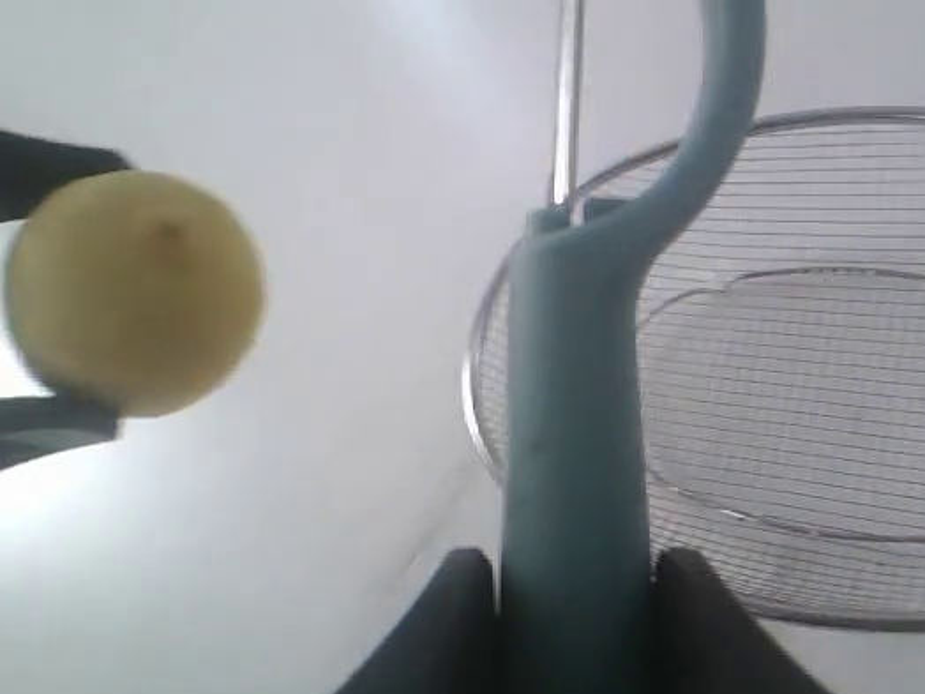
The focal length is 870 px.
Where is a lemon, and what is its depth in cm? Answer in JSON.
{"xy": [133, 292], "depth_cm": 19.6}
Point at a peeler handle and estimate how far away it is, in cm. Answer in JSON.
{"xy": [574, 530], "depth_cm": 10.4}
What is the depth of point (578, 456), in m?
0.107
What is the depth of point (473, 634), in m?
0.091
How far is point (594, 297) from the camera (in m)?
0.114
